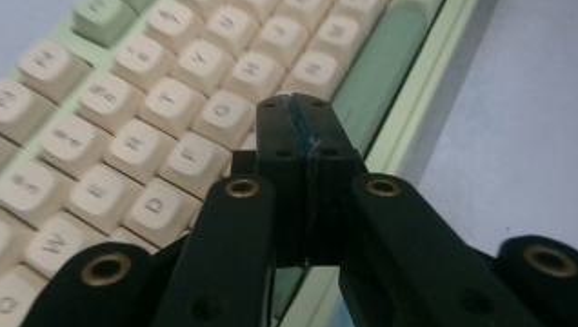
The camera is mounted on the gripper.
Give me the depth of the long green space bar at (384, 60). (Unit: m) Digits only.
0.14
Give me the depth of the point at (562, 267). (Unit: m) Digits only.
0.06
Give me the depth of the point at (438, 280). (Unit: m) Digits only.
0.06
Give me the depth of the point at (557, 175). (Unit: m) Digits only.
0.15
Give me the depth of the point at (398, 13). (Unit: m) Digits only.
0.15
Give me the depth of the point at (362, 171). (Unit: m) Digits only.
0.09
